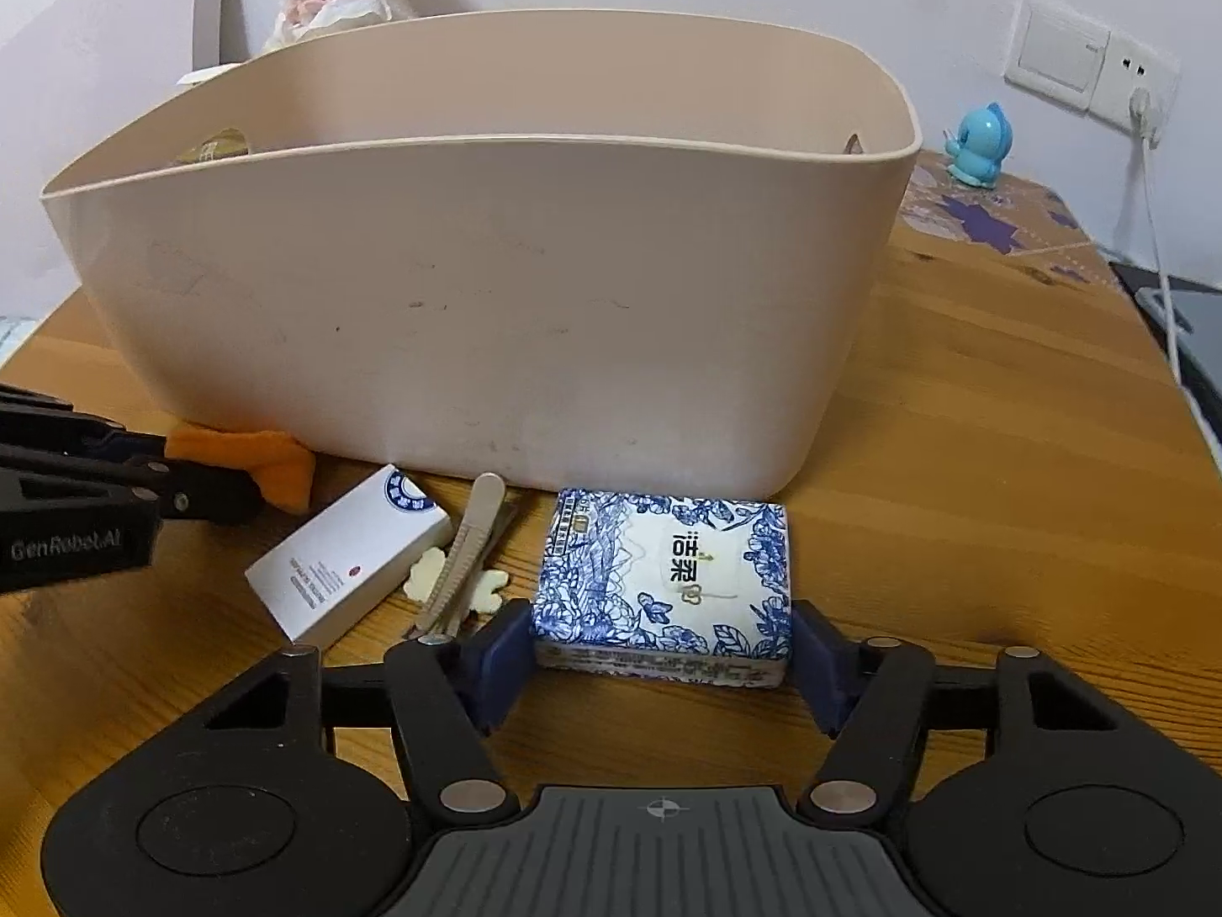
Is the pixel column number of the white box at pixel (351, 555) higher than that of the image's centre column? no
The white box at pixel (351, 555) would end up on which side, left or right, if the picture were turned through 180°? right
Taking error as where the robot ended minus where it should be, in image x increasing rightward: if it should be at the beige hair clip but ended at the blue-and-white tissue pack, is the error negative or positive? positive
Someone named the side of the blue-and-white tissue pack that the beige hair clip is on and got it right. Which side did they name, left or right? left
